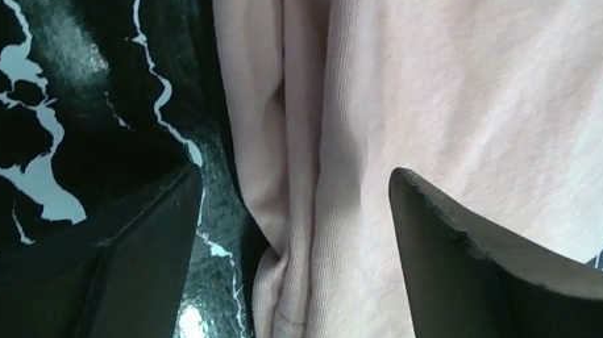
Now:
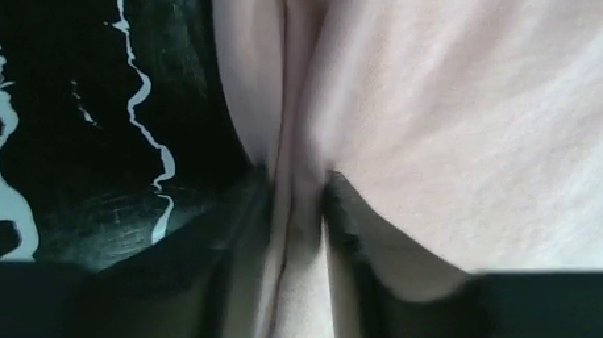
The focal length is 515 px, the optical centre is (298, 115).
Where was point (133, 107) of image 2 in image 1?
[159, 109]
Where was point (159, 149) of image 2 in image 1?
[186, 143]
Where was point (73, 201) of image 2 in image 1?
[118, 198]
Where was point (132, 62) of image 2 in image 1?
[153, 70]
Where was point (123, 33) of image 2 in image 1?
[142, 46]
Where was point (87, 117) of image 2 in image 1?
[121, 122]
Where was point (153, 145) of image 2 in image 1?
[180, 141]
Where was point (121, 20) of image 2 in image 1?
[139, 34]
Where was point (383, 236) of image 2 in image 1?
on the gripper
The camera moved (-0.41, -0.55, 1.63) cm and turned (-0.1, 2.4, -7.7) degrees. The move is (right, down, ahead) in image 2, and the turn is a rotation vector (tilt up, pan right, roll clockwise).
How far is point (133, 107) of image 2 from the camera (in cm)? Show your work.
In image 1: (159, 109)
Lens distortion: small
Corrected for the turn = (159, 109) rotated by (0.1, -2.4, 7.7) degrees = (138, 88)
Parallax in y = 88 - 107 = -19 px
Pixels from centre = 88 - 115 = -27 px
Depth = (focal length × move down - pixels from centre × move ahead) / parallax = (515 × (-0.55) - (-27) × 1.63) / (-19) = (-283.25 - (-44.01)) / (-19) = -239.24 / (-19) = 12.6 cm
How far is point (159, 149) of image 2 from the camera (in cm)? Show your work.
In image 1: (186, 143)
Lens distortion: small
Corrected for the turn = (186, 143) rotated by (0.1, -2.4, 7.7) degrees = (161, 126)
Parallax in y = 126 - 149 = -23 px
Pixels from centre = 126 - 115 = 11 px
Depth = (focal length × move down - pixels from centre × move ahead) / parallax = (515 × (-0.55) - 11 × 1.63) / (-23) = (-283.25 - 17.93) / (-23) = -301.18 / (-23) = 13.1 cm
